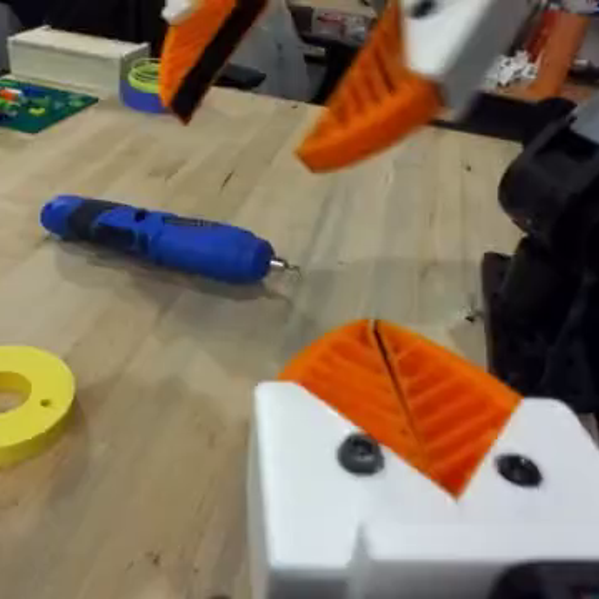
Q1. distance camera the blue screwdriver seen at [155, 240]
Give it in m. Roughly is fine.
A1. 0.50 metres, roughly.

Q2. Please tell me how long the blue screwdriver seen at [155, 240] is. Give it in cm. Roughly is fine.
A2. It comes to about 22 centimetres.

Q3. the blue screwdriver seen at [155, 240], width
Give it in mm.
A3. Something like 43 millimetres.

